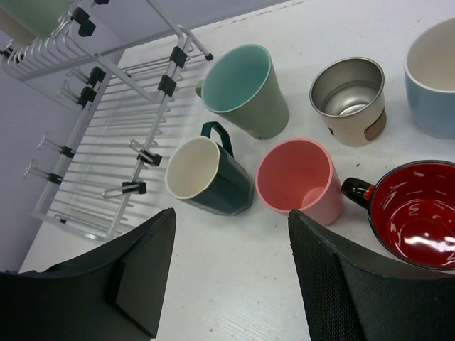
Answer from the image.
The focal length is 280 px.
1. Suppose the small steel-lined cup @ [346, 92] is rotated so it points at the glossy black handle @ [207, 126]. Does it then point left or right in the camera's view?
Left
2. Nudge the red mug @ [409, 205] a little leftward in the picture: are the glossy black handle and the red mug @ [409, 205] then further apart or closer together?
Closer together
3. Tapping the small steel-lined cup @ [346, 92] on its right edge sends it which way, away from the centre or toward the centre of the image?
Toward the centre
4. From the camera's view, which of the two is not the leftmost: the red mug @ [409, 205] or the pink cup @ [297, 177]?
The red mug
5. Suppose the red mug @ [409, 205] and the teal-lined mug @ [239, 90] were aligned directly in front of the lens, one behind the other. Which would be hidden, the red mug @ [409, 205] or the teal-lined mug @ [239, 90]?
The teal-lined mug
